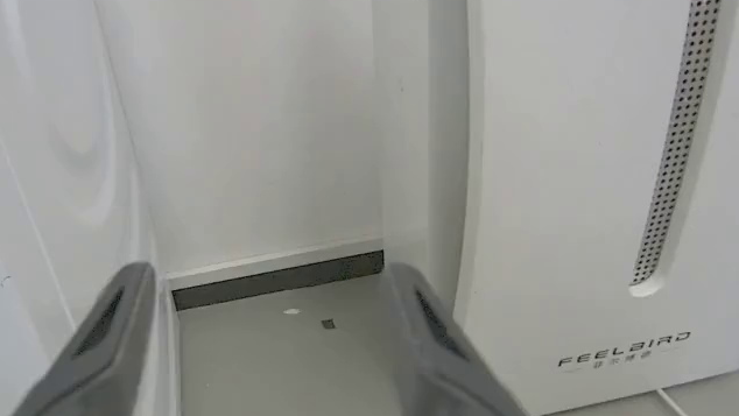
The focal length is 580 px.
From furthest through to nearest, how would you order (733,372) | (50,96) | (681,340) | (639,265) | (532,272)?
(733,372), (681,340), (639,265), (532,272), (50,96)

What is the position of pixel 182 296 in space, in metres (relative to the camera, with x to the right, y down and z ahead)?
(-0.294, 0.139, 0.864)

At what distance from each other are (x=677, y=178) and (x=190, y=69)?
543mm

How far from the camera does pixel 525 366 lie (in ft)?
2.021

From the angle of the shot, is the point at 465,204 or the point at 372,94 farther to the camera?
the point at 372,94

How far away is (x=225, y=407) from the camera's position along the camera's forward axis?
2.296 feet

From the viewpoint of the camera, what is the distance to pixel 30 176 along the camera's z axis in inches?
11.55

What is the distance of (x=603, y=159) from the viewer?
50.0 cm

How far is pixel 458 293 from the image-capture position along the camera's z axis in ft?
1.813

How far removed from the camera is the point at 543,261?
0.539m

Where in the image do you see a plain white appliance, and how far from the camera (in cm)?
(563, 125), 47.4 cm

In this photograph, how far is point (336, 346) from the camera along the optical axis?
31.36 inches

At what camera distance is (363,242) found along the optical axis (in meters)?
0.903

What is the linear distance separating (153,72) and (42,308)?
509 millimetres

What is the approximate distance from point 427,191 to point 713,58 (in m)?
0.233

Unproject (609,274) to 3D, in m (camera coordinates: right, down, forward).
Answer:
(0.215, 0.062, 0.571)

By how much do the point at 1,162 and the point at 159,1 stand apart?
491 millimetres

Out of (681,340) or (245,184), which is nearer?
(681,340)
